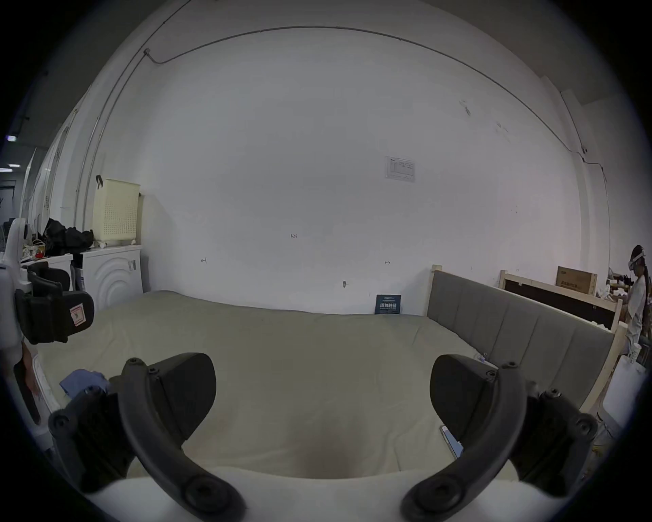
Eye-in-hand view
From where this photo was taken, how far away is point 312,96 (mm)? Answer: about 1054 millimetres
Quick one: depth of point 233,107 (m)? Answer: about 1.033 metres
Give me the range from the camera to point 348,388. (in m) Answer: about 0.514 metres
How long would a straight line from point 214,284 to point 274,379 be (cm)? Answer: about 91.6 centimetres
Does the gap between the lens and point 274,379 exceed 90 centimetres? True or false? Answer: false
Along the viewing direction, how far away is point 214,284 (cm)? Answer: about 118.0 centimetres
